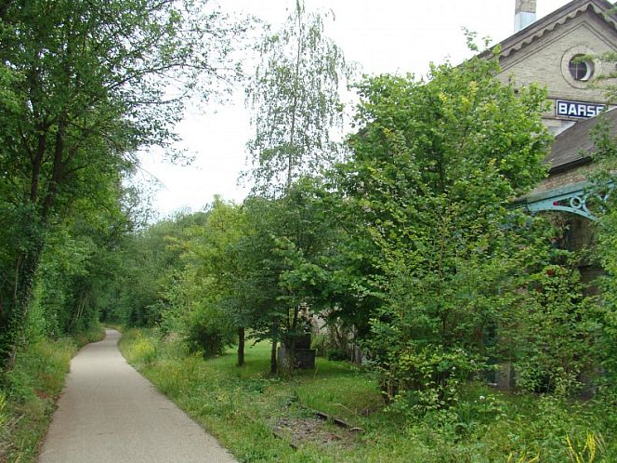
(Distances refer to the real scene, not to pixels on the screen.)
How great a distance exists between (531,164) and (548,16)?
1064cm

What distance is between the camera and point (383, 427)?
916 cm

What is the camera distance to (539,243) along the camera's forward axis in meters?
9.42

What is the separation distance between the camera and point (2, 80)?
28.5ft

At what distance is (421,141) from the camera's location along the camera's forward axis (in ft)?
37.0

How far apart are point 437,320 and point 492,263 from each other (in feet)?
3.72

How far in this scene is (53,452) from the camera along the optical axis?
869cm

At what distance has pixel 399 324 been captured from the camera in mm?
8634

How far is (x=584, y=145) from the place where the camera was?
51.1ft

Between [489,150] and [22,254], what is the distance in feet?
34.6

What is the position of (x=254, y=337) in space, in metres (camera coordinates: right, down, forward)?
(-1.62, 3.17, 17.50)

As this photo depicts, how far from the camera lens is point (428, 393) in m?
8.31

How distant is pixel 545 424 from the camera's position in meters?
6.74

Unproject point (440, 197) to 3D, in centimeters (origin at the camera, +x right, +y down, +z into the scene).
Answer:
(213, -55, 936)

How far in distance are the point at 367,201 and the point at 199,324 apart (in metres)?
13.7

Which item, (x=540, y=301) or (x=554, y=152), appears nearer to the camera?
(x=540, y=301)

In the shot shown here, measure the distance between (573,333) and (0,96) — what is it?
8.75 meters

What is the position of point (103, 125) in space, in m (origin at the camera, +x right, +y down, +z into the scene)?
(-4.57, -2.36, 13.18)

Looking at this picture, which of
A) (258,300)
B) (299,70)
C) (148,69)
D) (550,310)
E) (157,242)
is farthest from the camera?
(157,242)

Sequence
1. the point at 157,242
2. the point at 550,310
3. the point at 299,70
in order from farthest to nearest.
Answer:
the point at 157,242
the point at 299,70
the point at 550,310

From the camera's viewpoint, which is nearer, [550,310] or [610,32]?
[550,310]

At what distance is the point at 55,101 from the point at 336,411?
26.4ft
